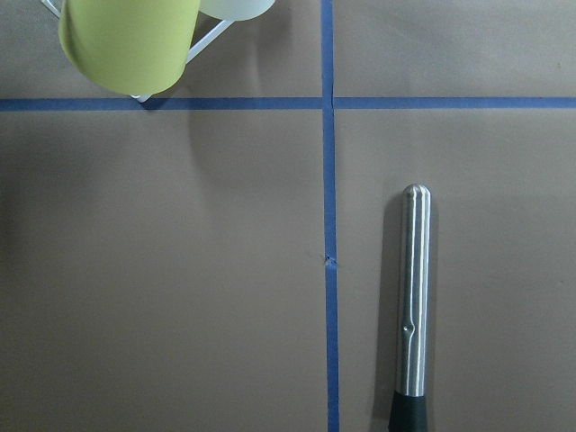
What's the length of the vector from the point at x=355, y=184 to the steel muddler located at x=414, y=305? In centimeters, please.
The distance is about 11.3 cm.
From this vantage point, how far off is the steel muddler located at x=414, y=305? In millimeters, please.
Depth: 349 mm.
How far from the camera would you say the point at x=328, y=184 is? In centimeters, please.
Approximately 35.2 cm.
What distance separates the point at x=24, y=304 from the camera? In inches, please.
Maybe 13.4 in.
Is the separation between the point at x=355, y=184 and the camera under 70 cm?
Yes.
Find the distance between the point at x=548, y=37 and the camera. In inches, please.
About 14.2 in from the camera.
